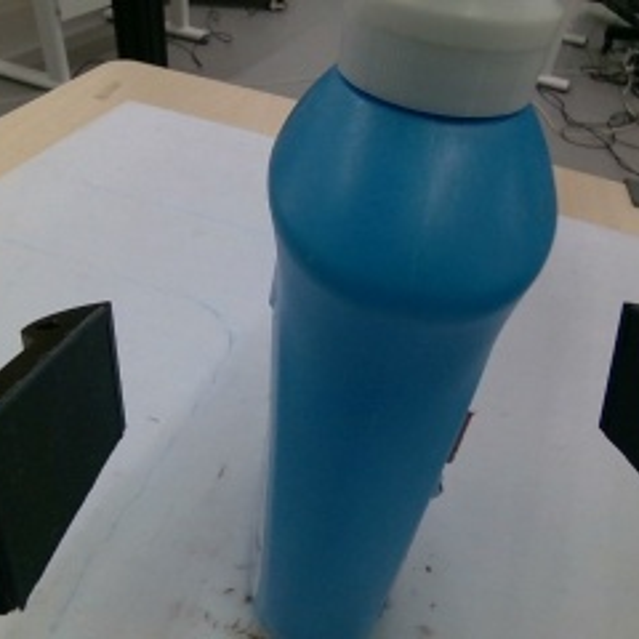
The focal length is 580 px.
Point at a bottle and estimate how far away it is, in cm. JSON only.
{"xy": [411, 179], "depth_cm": 8.5}
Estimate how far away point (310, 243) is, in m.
0.088
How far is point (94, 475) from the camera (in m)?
0.094
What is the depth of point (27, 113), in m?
0.486
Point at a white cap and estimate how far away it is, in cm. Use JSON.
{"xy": [445, 57], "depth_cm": 8.1}
